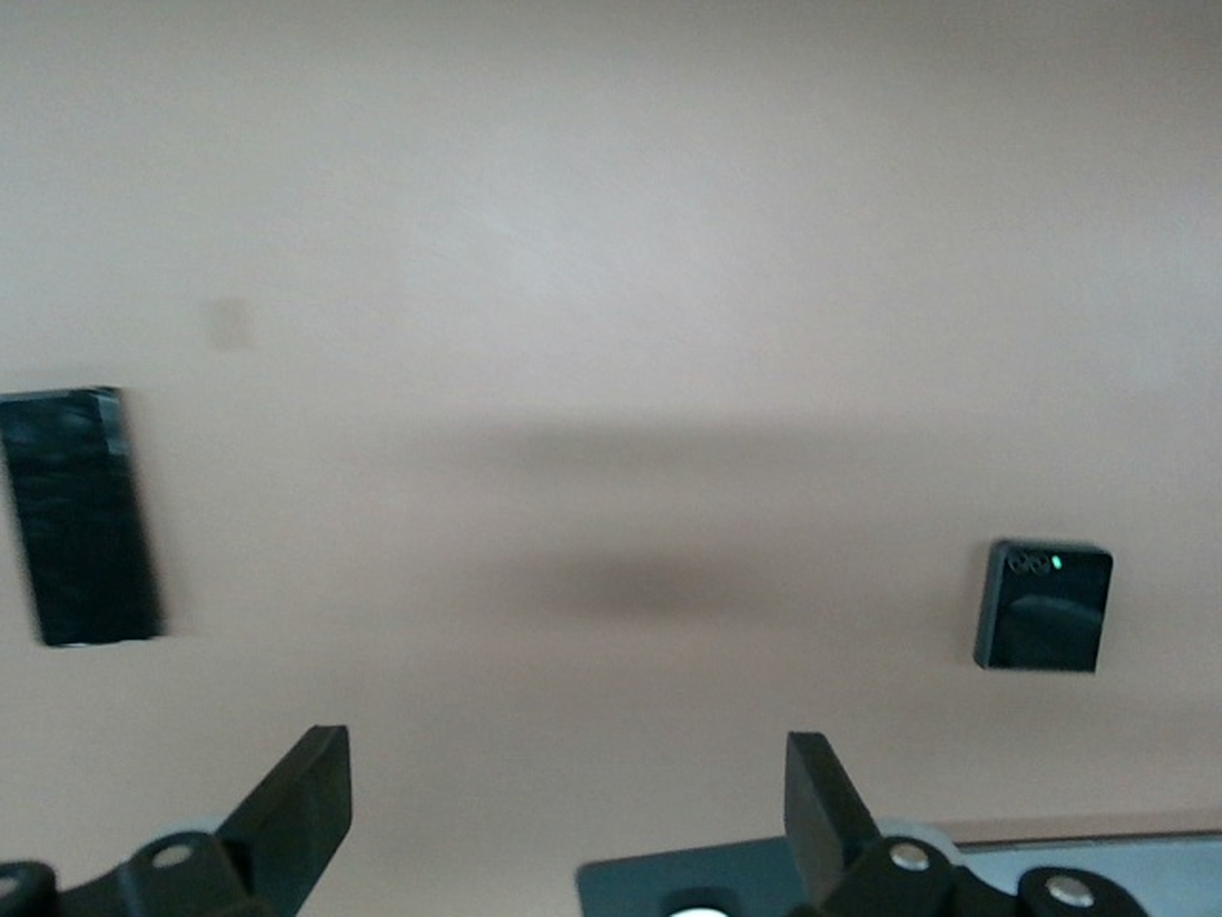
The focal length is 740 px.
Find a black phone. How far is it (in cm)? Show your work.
Position in the image: (65, 440)
Opposite edges: (55, 392), (102, 643)
Size in pixels = √((102 − 55)² + (643 − 392)²) = 255 px
Real size ≈ 15.7 cm
Depth = focal length × real size ÷ size in pixels = 740 × 15.7 ÷ 255 = 45.6 cm
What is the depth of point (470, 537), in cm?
45.7
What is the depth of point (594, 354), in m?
0.44
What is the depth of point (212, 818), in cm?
48.8
